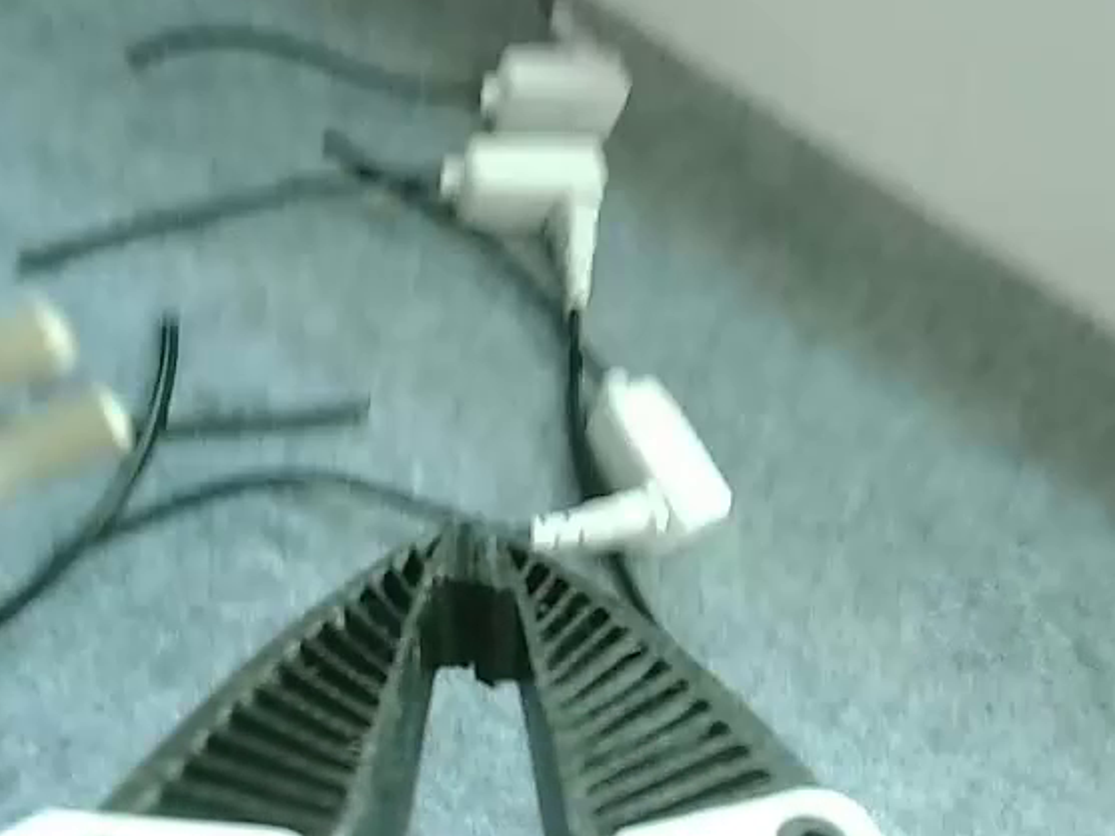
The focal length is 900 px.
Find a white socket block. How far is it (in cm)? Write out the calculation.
Position in the image: (641, 437)
Edges: (604, 380), (698, 531)
Apparent size = √((698 − 604)² + (531 − 380)²) = 178 px
Actual size ≈ 5.8 cm
Depth = focal length × actual size / apparent size = 900 × 5.8 / 178 = 29.3 cm
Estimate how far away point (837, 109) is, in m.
0.399
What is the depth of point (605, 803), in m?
0.079
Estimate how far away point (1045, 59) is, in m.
0.345
